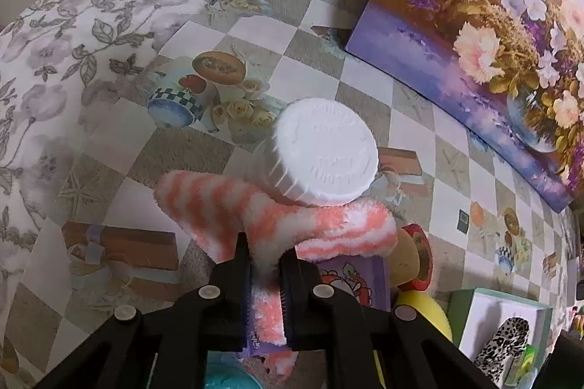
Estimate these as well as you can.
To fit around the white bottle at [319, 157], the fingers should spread 5cm.
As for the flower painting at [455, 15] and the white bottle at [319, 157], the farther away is the flower painting.
